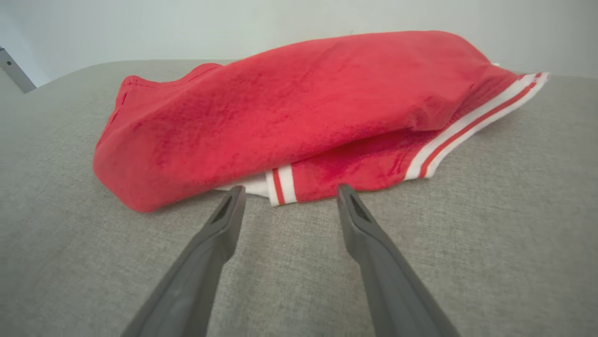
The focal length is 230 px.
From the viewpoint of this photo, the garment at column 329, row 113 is 14.1 centimeters away.
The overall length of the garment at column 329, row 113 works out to 31.3 centimeters.
